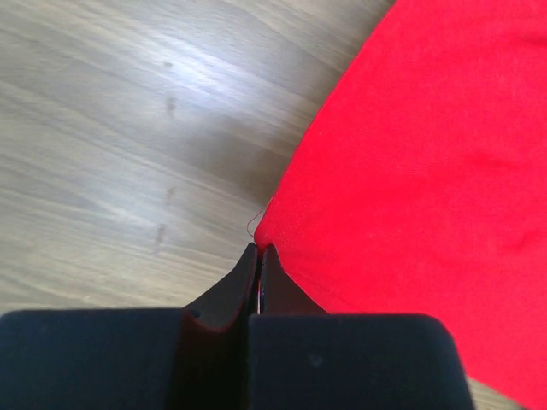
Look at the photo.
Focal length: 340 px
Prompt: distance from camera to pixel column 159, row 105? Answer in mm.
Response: The camera is 217 millimeters from pixel column 159, row 105.

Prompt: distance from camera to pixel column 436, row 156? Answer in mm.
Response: The camera is 245 millimeters from pixel column 436, row 156.

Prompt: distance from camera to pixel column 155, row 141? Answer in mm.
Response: The camera is 222 millimeters from pixel column 155, row 141.

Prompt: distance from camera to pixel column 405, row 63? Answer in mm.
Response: The camera is 226 millimeters from pixel column 405, row 63.

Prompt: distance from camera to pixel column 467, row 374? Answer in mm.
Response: The camera is 309 millimeters from pixel column 467, row 374.

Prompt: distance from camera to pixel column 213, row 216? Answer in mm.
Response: The camera is 241 millimeters from pixel column 213, row 216.

